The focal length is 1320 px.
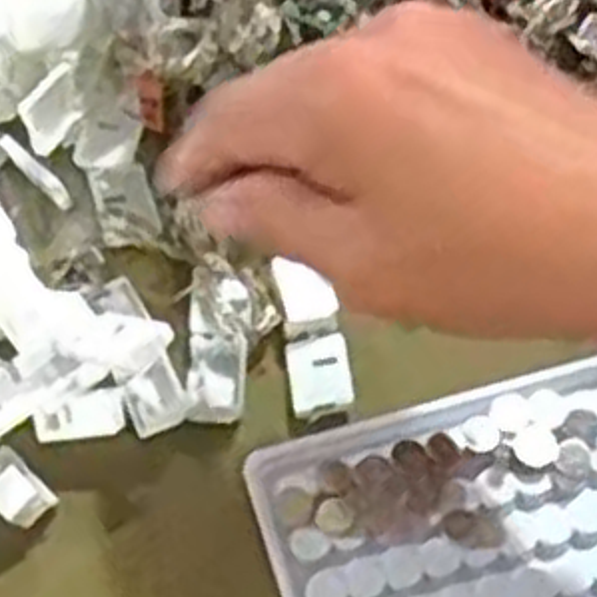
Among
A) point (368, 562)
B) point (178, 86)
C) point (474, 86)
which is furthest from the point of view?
point (178, 86)

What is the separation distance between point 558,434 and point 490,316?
10.3 centimetres

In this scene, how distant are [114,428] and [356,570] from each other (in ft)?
0.273

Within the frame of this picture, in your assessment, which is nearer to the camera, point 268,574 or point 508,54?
point 508,54

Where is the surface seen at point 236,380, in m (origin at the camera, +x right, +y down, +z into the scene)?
(-0.019, 0.026, 0.416)

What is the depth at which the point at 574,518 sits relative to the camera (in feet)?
1.274

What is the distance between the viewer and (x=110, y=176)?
0.444 meters

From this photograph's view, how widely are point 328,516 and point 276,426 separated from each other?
39mm

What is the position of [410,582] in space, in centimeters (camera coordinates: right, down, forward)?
(3.2, 8.2, 37.9)

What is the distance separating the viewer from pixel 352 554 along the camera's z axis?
38.3 centimetres

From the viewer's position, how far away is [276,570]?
38.3cm

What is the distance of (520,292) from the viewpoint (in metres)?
0.298

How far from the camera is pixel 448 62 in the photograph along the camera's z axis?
0.309m

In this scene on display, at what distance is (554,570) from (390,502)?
51 mm

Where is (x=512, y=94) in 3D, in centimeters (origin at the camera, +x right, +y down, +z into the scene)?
(4.9, -4.7, 30.7)

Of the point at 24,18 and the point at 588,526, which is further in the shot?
the point at 24,18

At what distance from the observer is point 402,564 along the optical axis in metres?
0.381

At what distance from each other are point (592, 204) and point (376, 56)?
5.8cm

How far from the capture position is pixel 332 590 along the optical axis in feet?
1.237

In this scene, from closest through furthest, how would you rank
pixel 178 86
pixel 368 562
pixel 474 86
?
pixel 474 86, pixel 368 562, pixel 178 86

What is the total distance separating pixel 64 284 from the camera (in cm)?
42.0

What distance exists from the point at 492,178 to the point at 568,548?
0.139m

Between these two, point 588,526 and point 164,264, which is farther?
point 164,264
